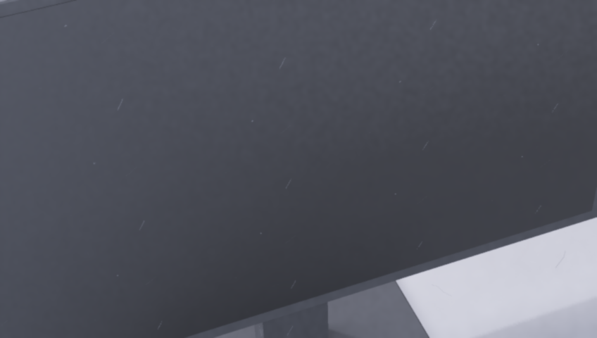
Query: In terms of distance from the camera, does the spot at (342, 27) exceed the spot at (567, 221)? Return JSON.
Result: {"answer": false}
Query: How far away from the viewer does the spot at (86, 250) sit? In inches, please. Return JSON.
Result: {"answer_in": 29.3}
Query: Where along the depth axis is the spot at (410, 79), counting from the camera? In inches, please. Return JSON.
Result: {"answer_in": 29.6}
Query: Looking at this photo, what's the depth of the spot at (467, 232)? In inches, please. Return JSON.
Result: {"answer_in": 34.7}
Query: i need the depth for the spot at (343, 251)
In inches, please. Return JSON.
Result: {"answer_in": 33.2}
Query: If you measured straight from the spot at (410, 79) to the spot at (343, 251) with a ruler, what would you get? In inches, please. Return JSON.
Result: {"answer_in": 6.2}
